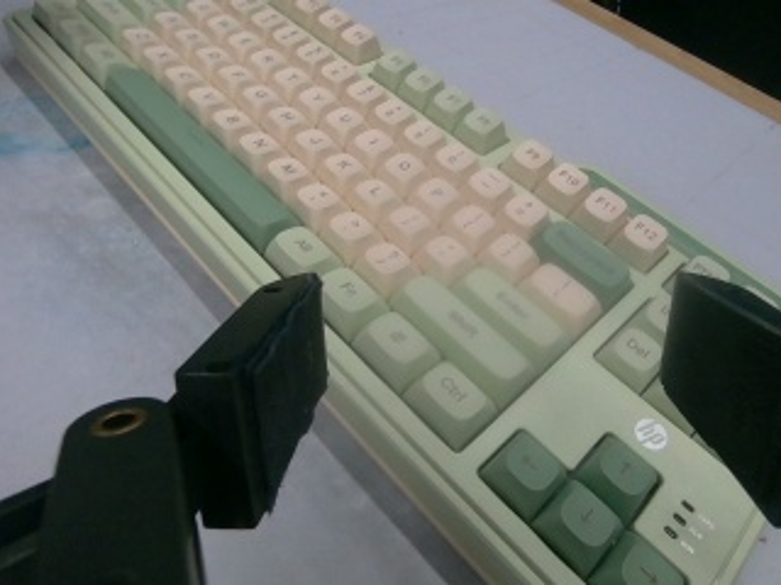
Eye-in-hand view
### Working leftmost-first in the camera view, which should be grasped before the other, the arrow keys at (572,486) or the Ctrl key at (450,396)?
the Ctrl key

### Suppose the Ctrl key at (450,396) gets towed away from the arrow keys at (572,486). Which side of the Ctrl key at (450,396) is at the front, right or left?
left

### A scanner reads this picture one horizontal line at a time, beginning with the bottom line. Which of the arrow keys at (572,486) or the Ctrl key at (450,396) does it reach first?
the arrow keys

